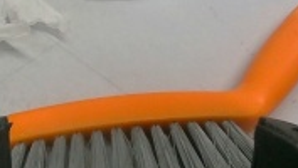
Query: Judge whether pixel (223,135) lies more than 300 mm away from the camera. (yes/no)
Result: no
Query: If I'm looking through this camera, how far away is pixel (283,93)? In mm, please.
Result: 181 mm
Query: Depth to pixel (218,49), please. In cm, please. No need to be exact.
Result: 21 cm
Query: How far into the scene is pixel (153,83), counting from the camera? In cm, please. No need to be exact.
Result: 19 cm
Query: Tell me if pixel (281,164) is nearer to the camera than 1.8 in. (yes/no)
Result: no
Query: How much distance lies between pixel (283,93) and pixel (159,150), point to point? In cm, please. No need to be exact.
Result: 7 cm
